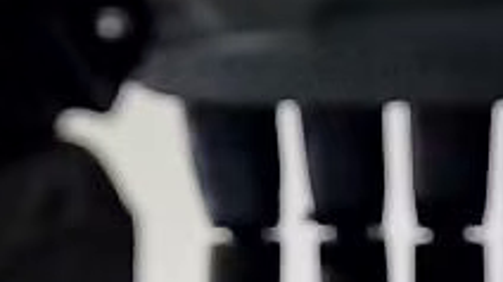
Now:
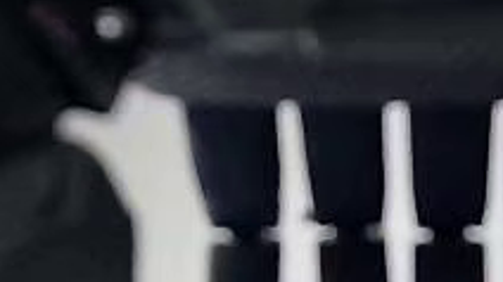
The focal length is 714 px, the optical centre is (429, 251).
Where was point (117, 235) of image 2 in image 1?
on the gripper
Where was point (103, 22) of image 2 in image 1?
on the gripper
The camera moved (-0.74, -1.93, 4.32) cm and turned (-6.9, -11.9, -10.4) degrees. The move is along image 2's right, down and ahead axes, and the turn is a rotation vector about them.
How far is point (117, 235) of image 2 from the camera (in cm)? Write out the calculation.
Same point in image 1: it moves with the camera, so can't triangulate
Depth ≈ 6.7 cm
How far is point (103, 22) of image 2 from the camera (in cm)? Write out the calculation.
Same point in image 1: it moves with the camera, so can't triangulate
Depth ≈ 5.8 cm
